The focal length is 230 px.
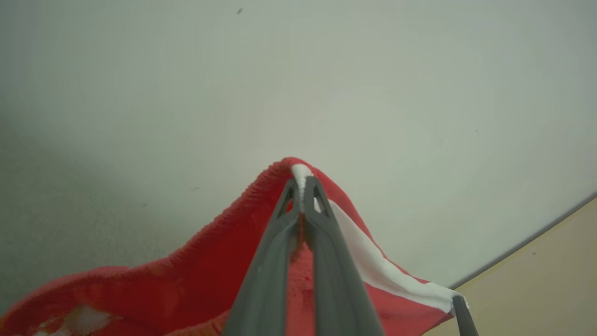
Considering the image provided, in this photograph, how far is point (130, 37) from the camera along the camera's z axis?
287 mm

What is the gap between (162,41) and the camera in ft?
0.972

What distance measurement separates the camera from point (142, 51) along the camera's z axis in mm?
296

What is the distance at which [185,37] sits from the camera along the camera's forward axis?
0.984ft

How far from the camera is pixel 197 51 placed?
1.013ft

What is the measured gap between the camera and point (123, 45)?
28.9cm

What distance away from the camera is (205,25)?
300 millimetres

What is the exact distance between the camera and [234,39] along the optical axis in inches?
12.26

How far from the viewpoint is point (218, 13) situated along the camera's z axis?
0.300 meters

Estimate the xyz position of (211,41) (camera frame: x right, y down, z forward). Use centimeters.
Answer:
(-12.2, -19.2, 30.7)
